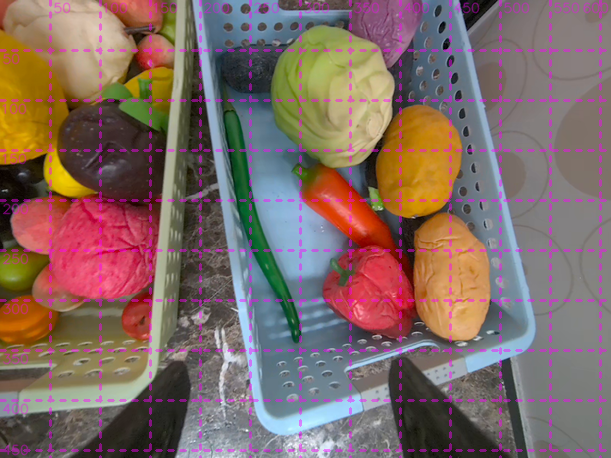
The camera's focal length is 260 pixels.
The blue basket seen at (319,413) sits 6.2 in from the camera.
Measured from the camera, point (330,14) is 8.9 in away.
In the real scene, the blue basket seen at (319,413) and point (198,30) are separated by 9.4 in, point to point.
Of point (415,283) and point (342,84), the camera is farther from point (415,283).
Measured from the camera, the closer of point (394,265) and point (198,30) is point (198,30).
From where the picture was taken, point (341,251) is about 10.0 in away.
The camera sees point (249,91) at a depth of 9.4 in.
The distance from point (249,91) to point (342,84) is 4.3 in.
